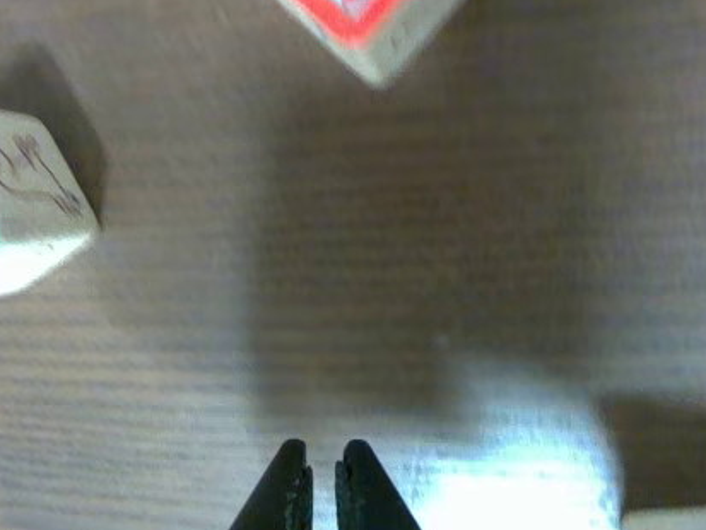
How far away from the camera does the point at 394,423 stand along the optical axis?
0.370 feet

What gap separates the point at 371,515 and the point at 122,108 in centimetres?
9.3

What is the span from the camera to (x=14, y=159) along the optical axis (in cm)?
10.1

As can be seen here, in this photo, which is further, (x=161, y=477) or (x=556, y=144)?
(x=161, y=477)

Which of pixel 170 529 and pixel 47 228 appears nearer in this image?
pixel 47 228

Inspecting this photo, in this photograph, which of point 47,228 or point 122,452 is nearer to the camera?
point 47,228

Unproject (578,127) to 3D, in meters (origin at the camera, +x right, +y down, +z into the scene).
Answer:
(0.040, -0.024, 0.101)

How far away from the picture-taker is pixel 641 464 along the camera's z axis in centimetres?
10.6

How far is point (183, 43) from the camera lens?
4.34 inches

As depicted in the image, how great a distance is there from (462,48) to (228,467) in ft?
0.32

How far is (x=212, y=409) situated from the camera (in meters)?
0.12

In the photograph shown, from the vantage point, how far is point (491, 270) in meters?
0.11

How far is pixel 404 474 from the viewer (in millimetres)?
114

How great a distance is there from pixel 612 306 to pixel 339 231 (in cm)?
5.2

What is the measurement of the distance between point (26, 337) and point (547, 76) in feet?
0.41

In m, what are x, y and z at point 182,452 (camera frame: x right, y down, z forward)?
(-0.038, 0.042, 0.121)

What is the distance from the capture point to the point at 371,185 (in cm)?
10.8

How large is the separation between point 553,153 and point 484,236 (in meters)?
0.02

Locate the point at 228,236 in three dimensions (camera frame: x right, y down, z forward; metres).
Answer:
(-0.026, -0.006, 0.114)

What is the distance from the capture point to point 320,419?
115 millimetres

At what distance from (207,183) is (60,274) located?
41mm
